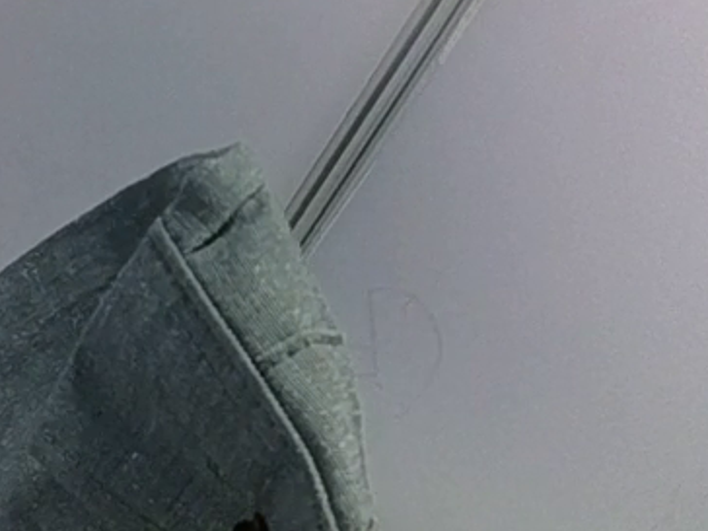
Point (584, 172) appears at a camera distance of 54.2 cm.
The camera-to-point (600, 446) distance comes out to 53.3 cm.
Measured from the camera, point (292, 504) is 8.4 cm away.
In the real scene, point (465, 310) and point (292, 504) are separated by 52.9 cm, point to point.
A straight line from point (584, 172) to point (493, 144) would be 9.1 cm long.
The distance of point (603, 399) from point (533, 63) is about 30.3 cm.
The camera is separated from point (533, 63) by 56.4 cm.
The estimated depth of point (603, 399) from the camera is 53.2 cm.
